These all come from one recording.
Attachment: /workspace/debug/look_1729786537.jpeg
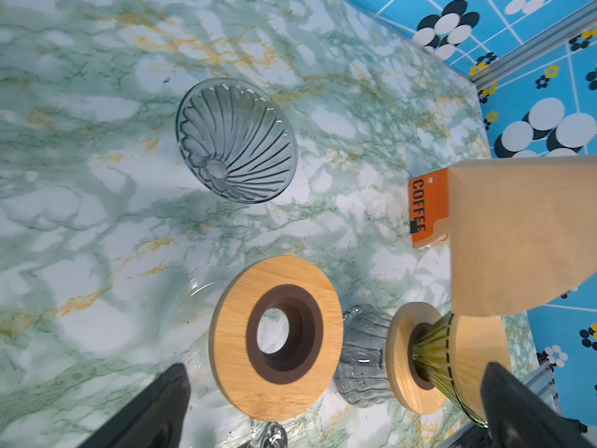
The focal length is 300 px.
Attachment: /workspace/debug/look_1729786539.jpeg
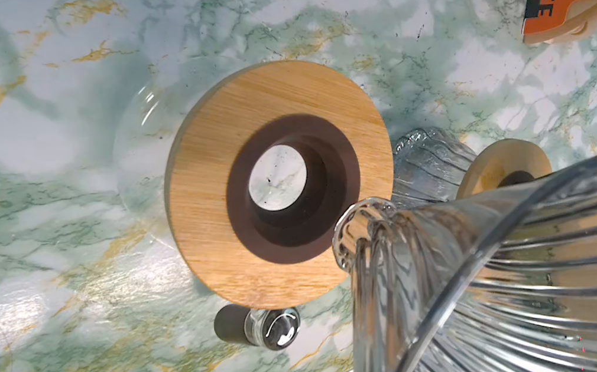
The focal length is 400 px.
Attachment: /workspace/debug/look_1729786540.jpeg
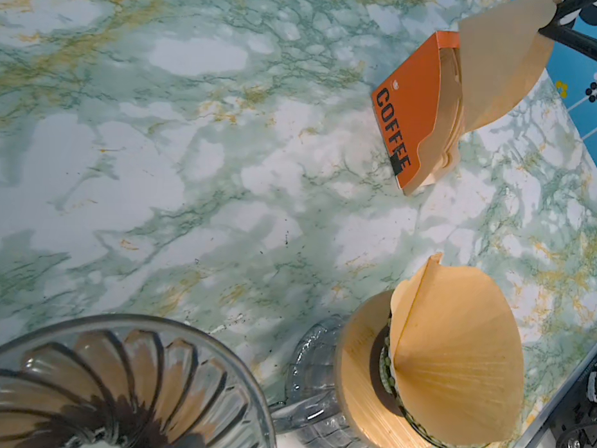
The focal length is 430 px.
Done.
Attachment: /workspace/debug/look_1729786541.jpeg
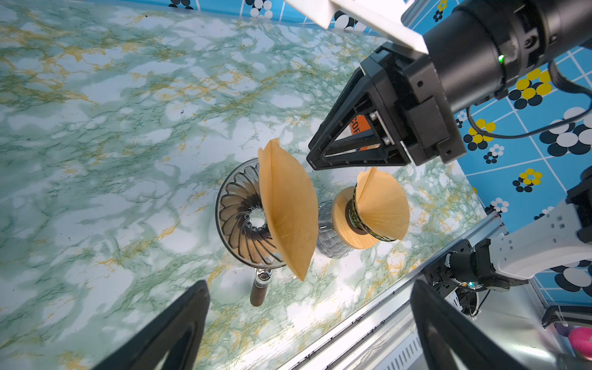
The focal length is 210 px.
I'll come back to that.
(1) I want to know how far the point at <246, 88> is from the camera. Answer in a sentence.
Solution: The depth is 19.1 in.
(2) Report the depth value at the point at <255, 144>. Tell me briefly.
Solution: Estimated at 17.5 in.
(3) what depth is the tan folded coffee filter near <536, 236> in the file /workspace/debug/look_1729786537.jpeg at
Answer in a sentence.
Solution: I'd say 6.3 in.
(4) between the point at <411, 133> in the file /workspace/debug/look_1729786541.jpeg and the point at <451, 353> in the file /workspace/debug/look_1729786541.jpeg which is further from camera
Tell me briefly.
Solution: The point at <411, 133> in the file /workspace/debug/look_1729786541.jpeg, by depth.
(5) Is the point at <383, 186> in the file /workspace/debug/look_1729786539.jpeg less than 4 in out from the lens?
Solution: No
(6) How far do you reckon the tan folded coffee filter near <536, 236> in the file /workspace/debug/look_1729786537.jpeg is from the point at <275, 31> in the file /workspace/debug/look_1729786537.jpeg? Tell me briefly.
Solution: Close to 16.2 in.
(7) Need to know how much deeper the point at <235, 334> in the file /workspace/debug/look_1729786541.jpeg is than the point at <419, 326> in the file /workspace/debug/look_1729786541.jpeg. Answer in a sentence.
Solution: My estimate is 9.1 in.
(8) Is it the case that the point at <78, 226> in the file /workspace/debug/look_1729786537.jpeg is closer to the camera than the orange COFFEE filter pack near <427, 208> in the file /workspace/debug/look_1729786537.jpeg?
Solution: Yes
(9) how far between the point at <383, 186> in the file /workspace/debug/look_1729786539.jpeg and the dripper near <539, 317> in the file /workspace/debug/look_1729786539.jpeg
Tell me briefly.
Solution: 3.4 in
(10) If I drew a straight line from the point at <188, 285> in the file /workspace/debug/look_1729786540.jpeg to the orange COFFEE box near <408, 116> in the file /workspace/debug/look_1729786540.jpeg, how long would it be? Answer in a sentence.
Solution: I'd say 9.9 in.
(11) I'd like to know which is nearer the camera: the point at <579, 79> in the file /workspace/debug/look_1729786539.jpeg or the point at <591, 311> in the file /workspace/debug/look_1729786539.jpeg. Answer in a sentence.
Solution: The point at <591, 311> in the file /workspace/debug/look_1729786539.jpeg is in front.
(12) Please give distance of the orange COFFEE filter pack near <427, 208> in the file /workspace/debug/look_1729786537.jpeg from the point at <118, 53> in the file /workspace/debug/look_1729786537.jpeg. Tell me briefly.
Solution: ~17.6 in
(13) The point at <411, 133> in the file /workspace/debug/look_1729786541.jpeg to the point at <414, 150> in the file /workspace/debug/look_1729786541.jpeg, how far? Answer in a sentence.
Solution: It comes to 0.4 in.
